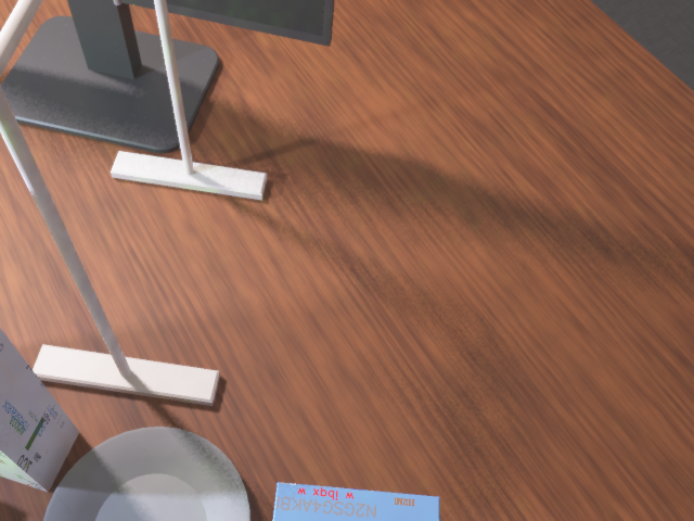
measured depth of the monitor @ (132, 77) (cm) = 80.0
sensor-to-point (523, 397) distance (cm) = 64.7
the monitor @ (132, 77) ↔ point (92, 401) distance (cm) = 38.3
